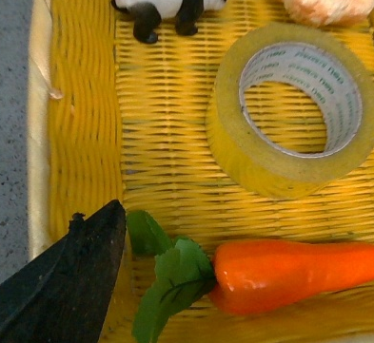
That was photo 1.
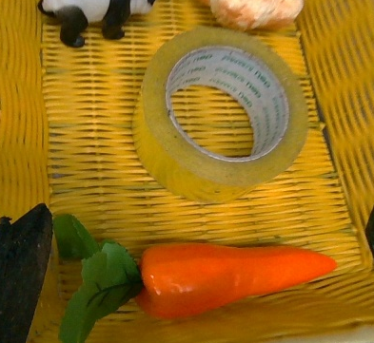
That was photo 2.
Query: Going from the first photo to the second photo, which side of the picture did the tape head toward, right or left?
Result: Left.
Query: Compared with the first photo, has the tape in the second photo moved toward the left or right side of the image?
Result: Left.
